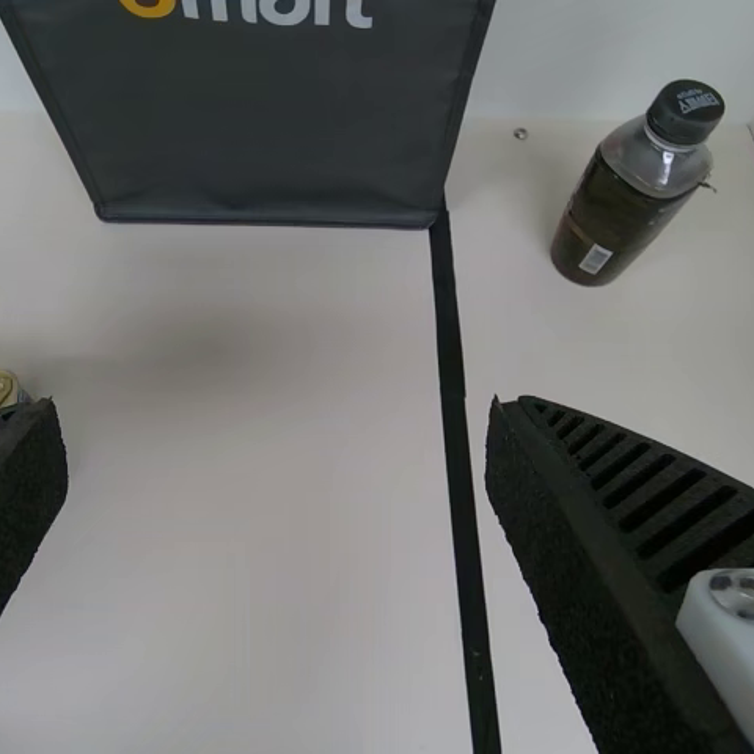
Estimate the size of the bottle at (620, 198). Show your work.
Physical span ≈ 16.4 cm
Edges: (559, 269), (714, 91)
Span in the image = √((714 − 559)² + (269 − 91)²) = 236 px
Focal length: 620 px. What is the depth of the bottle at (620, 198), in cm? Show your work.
Distance = focal length × physical span / span in the image = 620 × 16.4 / 236 = 43.1 cm
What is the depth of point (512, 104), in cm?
58.4
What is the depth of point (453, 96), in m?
0.42
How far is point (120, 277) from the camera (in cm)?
51.5
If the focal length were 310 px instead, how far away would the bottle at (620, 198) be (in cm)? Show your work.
Distance = focal length × physical span / span in the image = 310 × 16.4 / 236 = 21.5 cm
